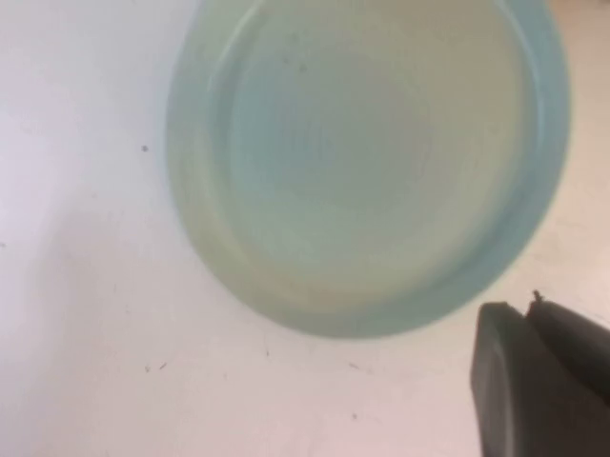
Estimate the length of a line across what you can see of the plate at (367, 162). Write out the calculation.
Actual span ≈ 20.3 cm
Edges: (169, 168), (560, 168)
Span in the image = 560 − 169 = 391 px
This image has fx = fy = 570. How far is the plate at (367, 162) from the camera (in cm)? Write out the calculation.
Distance = focal length × actual span / span in the image = 570 × 20.3 / 391 = 29.6 cm
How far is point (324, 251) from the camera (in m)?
0.29
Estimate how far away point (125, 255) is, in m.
0.35
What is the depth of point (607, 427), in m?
0.07
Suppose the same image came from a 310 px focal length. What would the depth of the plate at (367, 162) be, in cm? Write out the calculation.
Distance = focal length × actual span / span in the image = 310 × 20.3 / 391 = 16.1 cm
